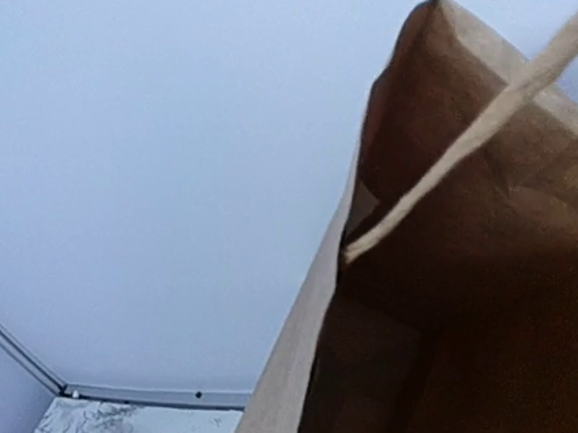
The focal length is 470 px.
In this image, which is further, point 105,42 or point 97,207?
point 97,207

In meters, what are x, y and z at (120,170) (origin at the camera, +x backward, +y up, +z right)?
(-0.409, 0.042, -0.153)

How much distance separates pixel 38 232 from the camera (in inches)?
20.70

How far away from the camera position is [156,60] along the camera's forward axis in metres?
0.324

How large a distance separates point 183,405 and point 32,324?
0.327 meters

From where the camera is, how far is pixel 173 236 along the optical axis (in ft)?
1.448

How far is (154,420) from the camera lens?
63.2 cm

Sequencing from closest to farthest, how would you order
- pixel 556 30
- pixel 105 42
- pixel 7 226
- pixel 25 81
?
pixel 556 30, pixel 105 42, pixel 25 81, pixel 7 226

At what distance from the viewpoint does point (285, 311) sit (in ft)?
1.498

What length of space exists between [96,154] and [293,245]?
19.9cm

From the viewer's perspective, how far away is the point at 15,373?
2.721 ft

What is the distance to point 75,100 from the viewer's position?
0.374 m

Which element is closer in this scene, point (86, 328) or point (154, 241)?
point (154, 241)

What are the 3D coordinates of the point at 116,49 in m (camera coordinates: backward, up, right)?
(-0.329, 0.129, -0.131)

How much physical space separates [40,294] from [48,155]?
305 millimetres

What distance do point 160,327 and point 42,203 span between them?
210 mm

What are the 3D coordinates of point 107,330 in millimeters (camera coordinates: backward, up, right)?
(-626, -162, -261)

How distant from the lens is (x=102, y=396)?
0.761m

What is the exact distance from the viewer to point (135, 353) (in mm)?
643

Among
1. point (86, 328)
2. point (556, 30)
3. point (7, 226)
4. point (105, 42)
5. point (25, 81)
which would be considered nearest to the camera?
point (556, 30)

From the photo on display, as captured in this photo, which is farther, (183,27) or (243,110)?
(243,110)

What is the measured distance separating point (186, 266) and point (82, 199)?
130 mm

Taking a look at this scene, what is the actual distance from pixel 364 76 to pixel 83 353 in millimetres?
666
